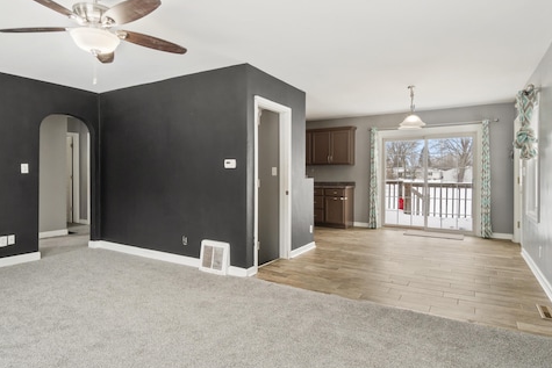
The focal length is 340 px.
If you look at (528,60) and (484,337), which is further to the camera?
(528,60)

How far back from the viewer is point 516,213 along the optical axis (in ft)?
19.6

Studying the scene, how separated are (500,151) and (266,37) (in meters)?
5.32

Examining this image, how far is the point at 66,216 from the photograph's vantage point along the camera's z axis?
23.5 feet

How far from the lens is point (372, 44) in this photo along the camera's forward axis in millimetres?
3333

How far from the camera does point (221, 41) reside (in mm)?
3228

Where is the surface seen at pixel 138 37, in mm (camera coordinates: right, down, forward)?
(-1057, -1130, 2550)

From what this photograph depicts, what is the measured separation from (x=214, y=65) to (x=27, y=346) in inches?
125

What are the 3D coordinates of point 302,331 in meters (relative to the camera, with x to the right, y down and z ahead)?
(0.20, 1.11, 2.65)

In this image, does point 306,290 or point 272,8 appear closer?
point 272,8

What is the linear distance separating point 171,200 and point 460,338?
11.7 ft

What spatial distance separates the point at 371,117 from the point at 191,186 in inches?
187

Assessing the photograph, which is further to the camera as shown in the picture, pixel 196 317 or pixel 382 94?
pixel 382 94

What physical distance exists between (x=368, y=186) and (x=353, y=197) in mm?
438

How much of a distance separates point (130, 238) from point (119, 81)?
2.28m

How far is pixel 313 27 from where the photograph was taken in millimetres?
2921

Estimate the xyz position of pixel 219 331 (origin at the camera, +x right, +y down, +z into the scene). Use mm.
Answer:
(-432, 1108, 2642)

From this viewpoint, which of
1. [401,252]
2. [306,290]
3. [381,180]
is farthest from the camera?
[381,180]

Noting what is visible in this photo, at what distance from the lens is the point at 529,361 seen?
228 cm

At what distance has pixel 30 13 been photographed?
259cm

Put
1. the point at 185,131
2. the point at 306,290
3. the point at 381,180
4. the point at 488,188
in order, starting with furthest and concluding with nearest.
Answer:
the point at 381,180 → the point at 488,188 → the point at 185,131 → the point at 306,290

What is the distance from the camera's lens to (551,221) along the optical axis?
328 centimetres

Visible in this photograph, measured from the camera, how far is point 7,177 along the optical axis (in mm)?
4377
